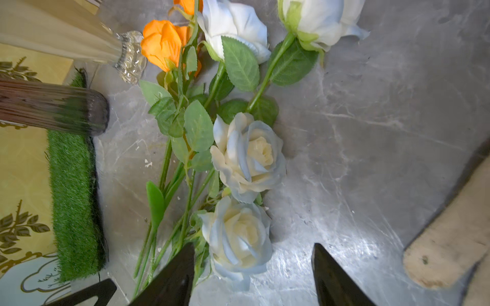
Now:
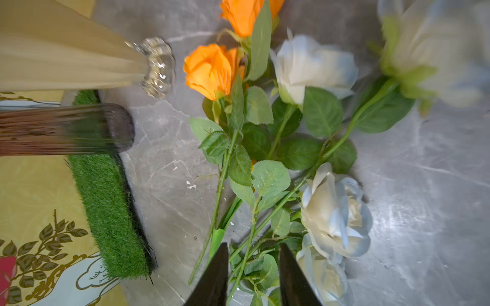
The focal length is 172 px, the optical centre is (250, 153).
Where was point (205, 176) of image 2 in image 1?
[160, 152]
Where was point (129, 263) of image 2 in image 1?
[81, 259]
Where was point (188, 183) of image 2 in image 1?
[146, 162]
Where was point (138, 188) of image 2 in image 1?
[104, 174]
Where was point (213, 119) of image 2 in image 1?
[163, 85]
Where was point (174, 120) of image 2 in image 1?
[141, 101]
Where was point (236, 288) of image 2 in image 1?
hidden
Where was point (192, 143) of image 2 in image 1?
[153, 121]
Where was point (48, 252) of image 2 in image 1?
[1, 243]
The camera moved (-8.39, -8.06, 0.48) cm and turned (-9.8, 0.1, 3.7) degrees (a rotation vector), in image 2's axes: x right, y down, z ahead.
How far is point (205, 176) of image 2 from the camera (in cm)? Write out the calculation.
Match in image 1: (160, 152)
Lens distortion: small
Corrected for the turn = (160, 152) rotated by (9.8, -0.1, -3.7) degrees = (158, 128)
Parallax in y = 128 - 176 = -48 px
Pixels from centre = 128 - 153 = -25 px
Depth = (focal length · move down - pixels from centre · move ahead) / parallax = (172 · (-8.06) - (-25) · 0.48) / (-48) = (-1386.32 - (-12)) / (-48) = -1374.32 / (-48) = 28.6 cm
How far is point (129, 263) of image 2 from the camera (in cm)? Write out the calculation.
Match in image 1: (81, 259)
Lens distortion: small, but non-square pixels can throw off triangulation
Depth ≈ 47.2 cm
